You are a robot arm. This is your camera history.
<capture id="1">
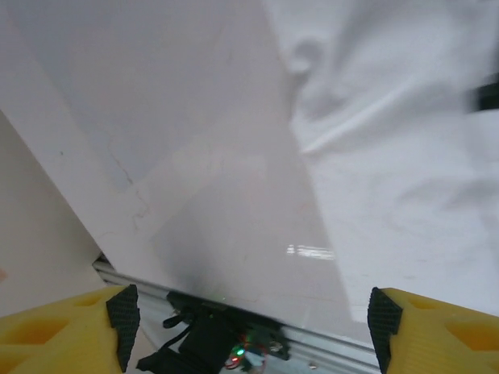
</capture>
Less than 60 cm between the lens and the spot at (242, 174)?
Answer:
yes
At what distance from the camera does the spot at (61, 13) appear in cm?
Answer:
25.8
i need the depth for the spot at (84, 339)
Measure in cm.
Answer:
6.6
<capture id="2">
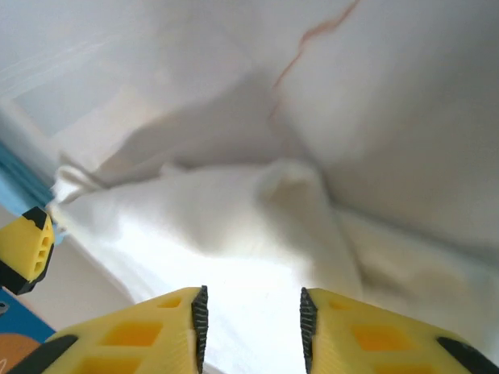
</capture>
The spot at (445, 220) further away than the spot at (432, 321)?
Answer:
no
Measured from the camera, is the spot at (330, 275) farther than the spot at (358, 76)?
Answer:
yes
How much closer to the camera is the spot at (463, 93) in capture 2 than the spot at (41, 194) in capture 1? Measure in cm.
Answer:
47.9
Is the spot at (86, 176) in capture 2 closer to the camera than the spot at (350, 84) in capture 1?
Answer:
no
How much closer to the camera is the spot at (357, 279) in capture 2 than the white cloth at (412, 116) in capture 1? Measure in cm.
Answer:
7.1
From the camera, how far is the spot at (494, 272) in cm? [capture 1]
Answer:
19.5
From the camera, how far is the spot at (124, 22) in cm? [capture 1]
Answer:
23.1
